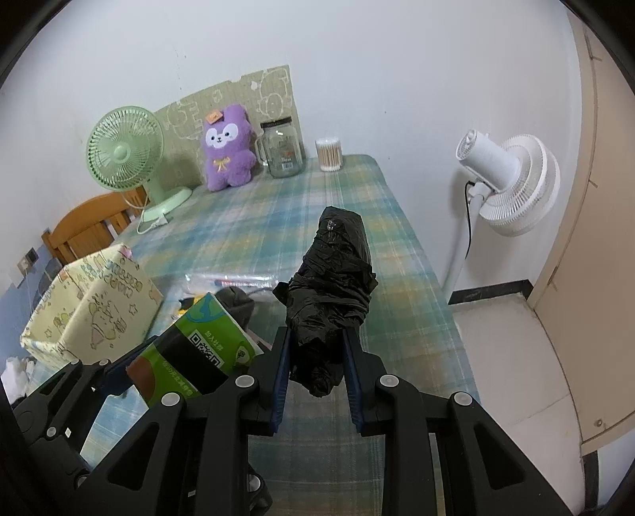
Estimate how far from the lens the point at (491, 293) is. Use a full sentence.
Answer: Measured from the camera, the point at (491, 293) is 978 millimeters away.
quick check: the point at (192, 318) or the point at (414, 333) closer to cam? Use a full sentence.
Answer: Looking at the point at (192, 318) and the point at (414, 333), the camera sits closer to the point at (192, 318).
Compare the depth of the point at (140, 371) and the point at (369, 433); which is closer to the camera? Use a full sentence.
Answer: Between the point at (140, 371) and the point at (369, 433), the one closer to the camera is the point at (369, 433).
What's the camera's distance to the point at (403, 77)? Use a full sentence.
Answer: Judging by eye, the point at (403, 77) is 447 millimeters from the camera.
